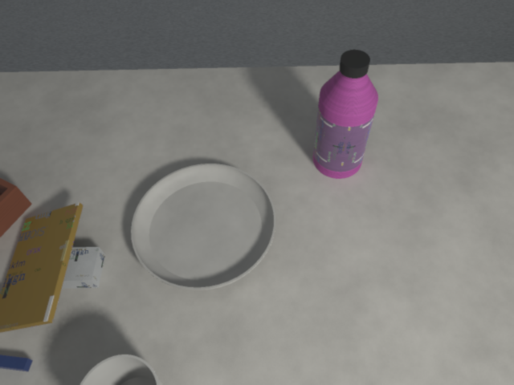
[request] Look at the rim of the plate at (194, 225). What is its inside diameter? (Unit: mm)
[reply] about 166mm
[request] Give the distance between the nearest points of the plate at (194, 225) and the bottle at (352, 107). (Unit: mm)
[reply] about 81mm
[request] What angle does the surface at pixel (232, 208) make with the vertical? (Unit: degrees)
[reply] about 90°
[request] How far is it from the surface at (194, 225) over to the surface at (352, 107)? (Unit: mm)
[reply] about 229mm
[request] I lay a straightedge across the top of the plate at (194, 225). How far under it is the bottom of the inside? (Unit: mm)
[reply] about 16mm
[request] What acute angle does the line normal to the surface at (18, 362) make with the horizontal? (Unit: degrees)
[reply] about 90°
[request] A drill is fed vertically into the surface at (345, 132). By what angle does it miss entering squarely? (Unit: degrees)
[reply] about 90°
